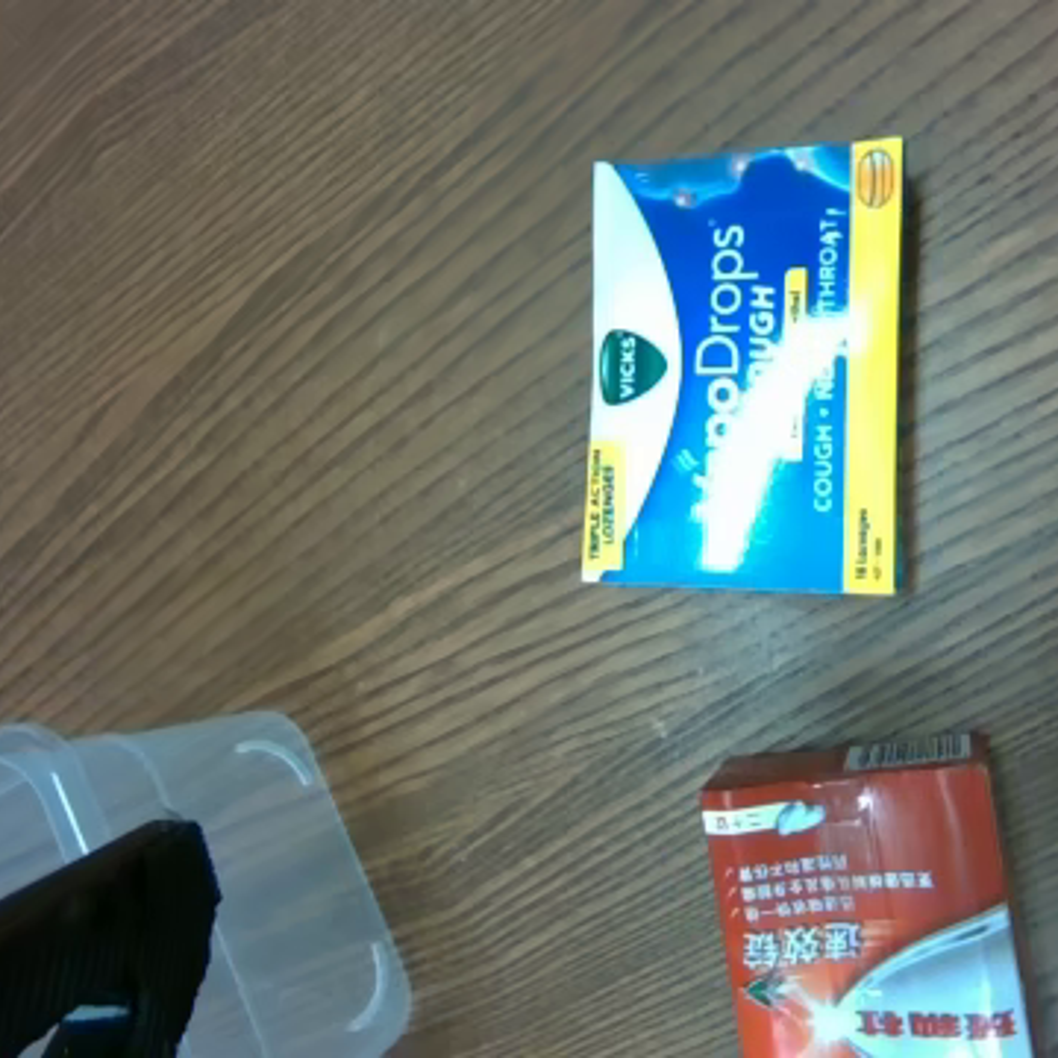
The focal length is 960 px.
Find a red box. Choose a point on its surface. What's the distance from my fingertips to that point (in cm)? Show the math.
Where the fingertips would meet: pixel (650, 875), depth ≈ 9.5 cm
Red box: pixel (853, 836), depth ≈ 22.7 cm
Forward = object depth - fingertip depth = 22.7 - 9.5 = 13.2 cm
Right of the fingertips ≈ 4.8 cm
Down from the fingertips ≈ 3.9 cm
Total distance = √(forward² + right² + down²) = √(13.2² + 4.8² + 3.9²) = 14.6 cm
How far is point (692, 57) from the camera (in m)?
0.28
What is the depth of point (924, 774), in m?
0.22
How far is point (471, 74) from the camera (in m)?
0.30
